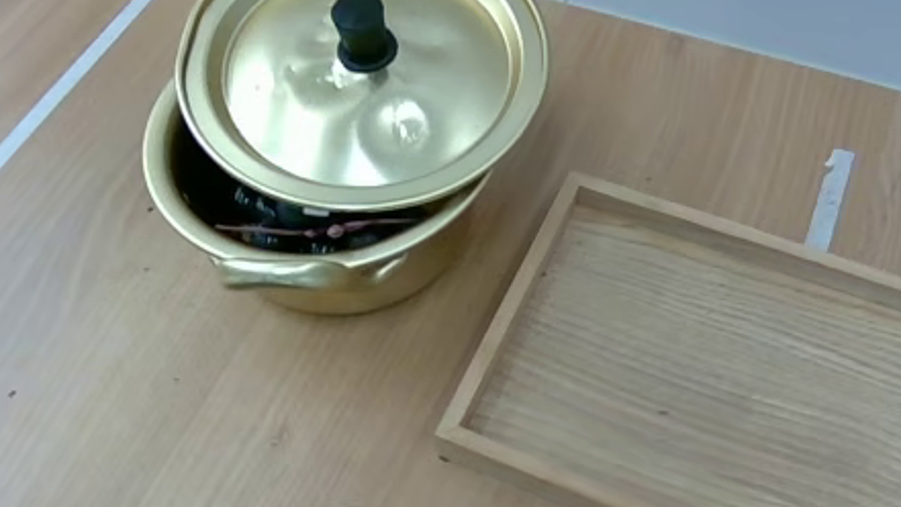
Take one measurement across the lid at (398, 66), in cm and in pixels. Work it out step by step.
Real size ≈ 16.4 cm
Edges: (176, 66), (546, 66)
Size in pixels = 546 − 176 = 370 px
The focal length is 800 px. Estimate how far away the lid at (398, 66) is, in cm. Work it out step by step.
Distance from the camera = focal length × real size / size in pixels = 800 × 16.4 / 370 = 35.5 cm
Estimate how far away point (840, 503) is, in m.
0.338
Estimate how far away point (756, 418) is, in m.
0.357
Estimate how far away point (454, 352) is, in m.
0.386
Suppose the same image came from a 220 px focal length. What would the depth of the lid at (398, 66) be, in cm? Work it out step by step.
Distance from the camera = focal length × real size / size in pixels = 220 × 16.4 / 370 = 9.8 cm
